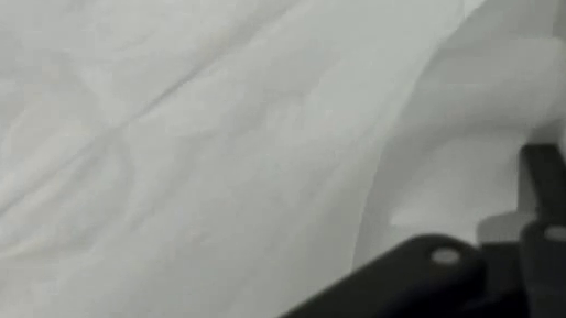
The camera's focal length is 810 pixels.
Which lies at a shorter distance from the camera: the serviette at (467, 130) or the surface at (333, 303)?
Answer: The surface at (333, 303)
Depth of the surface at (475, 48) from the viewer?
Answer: 0.181 metres
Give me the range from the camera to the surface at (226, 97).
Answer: 0.248 metres
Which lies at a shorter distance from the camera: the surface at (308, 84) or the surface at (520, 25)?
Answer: The surface at (520, 25)
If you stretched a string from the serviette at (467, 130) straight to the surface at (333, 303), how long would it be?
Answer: 0.078 metres
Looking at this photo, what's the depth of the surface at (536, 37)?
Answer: 0.177 metres
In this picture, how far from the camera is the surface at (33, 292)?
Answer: 0.281 metres
